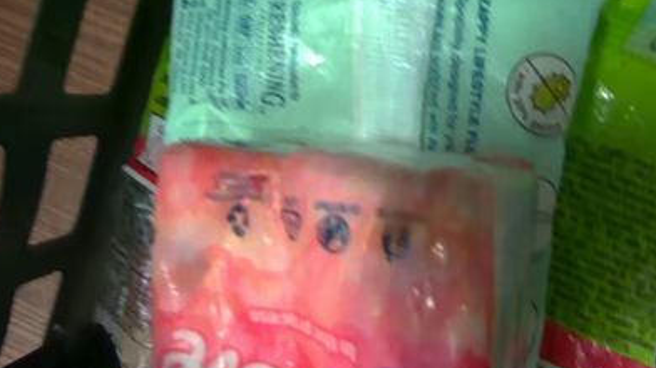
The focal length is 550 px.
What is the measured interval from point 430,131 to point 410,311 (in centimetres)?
3.1

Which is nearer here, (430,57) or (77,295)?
(430,57)

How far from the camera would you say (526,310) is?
7.6 centimetres

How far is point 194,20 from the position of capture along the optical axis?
98mm

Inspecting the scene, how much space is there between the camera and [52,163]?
0.122 m

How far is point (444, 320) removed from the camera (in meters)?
0.061

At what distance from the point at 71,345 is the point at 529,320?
0.070m

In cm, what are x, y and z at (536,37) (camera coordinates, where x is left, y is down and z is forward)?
(-3.1, -2.2, 7.8)

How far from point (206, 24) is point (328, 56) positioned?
0.025m

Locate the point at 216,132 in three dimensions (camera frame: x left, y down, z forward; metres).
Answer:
(0.019, -0.009, 0.095)

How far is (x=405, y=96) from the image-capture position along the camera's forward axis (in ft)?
0.271

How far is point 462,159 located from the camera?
0.073 m

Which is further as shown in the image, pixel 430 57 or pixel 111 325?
pixel 111 325

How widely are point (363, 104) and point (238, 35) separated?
1.02 inches

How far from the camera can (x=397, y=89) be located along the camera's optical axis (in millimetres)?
83

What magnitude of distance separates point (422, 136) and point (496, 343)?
33mm

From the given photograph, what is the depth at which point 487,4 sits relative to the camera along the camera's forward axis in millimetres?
79

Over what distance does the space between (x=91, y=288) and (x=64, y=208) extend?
2.6cm

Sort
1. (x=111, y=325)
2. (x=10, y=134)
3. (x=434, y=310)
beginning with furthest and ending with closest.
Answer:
(x=111, y=325), (x=10, y=134), (x=434, y=310)

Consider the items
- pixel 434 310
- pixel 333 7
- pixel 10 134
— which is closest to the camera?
pixel 434 310

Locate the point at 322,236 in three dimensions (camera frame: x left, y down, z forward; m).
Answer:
(0.000, 0.006, 0.066)

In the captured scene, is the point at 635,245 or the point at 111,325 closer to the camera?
the point at 635,245

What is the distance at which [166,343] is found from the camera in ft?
0.260
